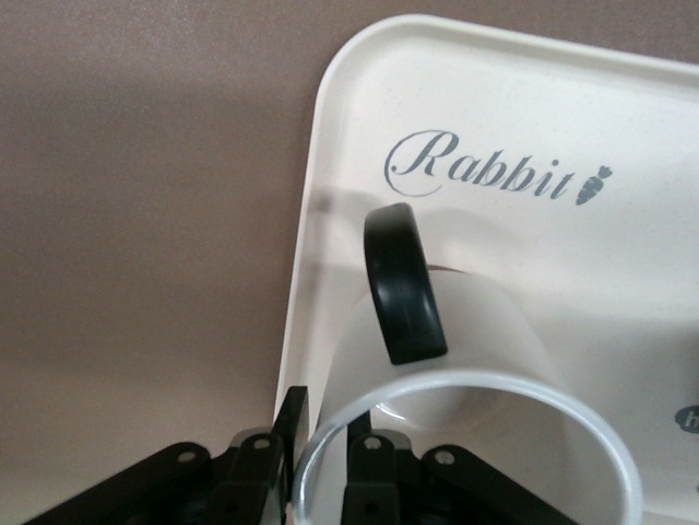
Q1. Locate the cup with one point.
A1. [480, 327]

Q2. between the spot at [68, 88] and the spot at [477, 369] which is further from camera
Answer in a sentence.
A2. Given the spot at [68, 88] and the spot at [477, 369], the farther one from the lens is the spot at [68, 88].

Q3. Tell me how far into the scene the spot at [83, 351] sits, measured from the camera. Report lengths in centimeters. A rough figure will do. Answer in a sentence.
A3. The distance between the lens and the spot at [83, 351] is 22cm.

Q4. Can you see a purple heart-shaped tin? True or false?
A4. False.

